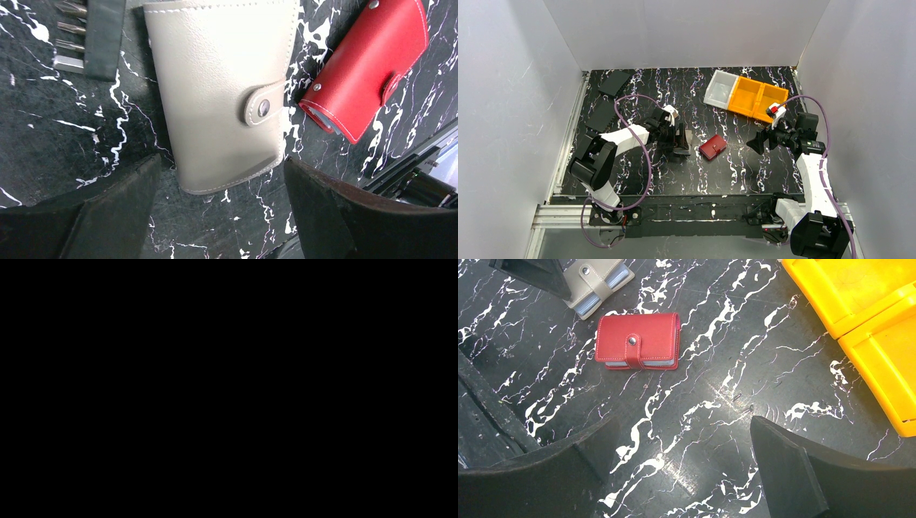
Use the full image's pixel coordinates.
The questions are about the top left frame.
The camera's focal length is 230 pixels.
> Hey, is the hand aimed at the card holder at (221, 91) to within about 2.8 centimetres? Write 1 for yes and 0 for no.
0
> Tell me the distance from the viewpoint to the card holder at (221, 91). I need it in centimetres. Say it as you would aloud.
eleven centimetres
